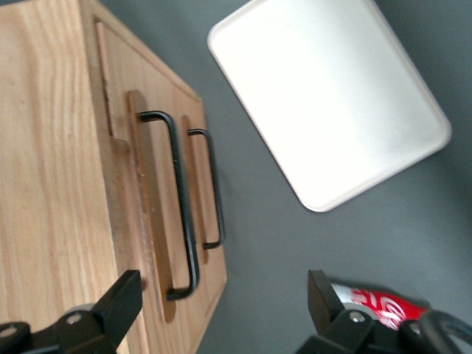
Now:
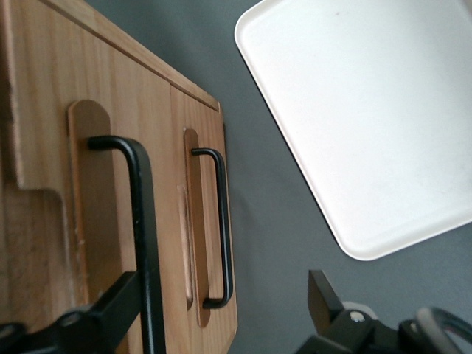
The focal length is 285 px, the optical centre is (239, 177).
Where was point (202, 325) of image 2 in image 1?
[204, 262]
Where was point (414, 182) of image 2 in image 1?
[351, 149]
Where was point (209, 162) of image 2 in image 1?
[200, 141]
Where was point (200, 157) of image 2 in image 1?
[194, 137]
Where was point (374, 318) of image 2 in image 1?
on the gripper
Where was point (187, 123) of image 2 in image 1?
[183, 111]
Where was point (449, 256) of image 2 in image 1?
[380, 202]
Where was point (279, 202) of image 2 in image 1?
[253, 174]
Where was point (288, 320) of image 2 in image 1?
[267, 267]
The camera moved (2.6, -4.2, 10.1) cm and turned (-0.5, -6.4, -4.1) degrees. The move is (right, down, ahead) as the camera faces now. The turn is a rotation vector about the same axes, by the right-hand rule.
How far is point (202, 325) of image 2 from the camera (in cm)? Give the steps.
Same point in image 1: (204, 262)
Lens distortion: small
Without the rotation = (204, 262) rotated by (0.5, 6.4, 4.1) degrees = (230, 257)
Parallax in y = 257 − 325 = -68 px
Pixels from centre = 257 − 177 = 80 px
Depth = (focal length × move down − pixels from centre × move ahead) / parallax = (285 × (-4.2) − 80 × 10.1) / (-68) = (-1197 − 808) / (-68) = -2005 / (-68) = 29.5 cm
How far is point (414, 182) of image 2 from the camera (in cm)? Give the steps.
Same point in image 1: (351, 149)
Lens distortion: small
Without the rotation = (351, 149) rotated by (0.5, 6.4, 4.1) degrees = (392, 155)
Parallax in y = 155 − 182 = -27 px
Pixels from centre = 155 − 177 = -22 px
Depth = (focal length × move down − pixels from centre × move ahead) / parallax = (285 × (-4.2) − (-22) × 10.1) / (-27) = (-1197 − (-222.2)) / (-27) = -974.8 / (-27) = 36.1 cm
